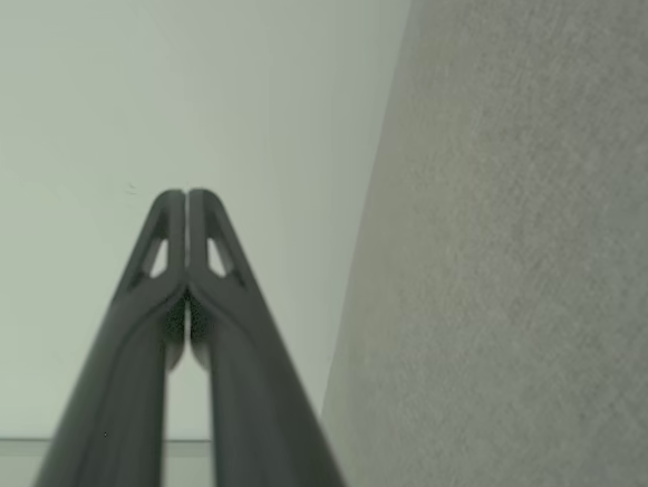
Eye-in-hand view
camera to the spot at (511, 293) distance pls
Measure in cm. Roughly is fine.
Approximately 25 cm.
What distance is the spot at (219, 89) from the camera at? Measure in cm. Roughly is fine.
Approximately 62 cm.
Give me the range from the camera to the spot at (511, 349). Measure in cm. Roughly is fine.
Approximately 25 cm.
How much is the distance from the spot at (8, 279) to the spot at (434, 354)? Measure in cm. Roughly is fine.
Approximately 67 cm.
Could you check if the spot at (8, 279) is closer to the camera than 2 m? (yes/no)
Yes.
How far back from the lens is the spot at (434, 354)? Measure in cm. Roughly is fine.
Approximately 31 cm.
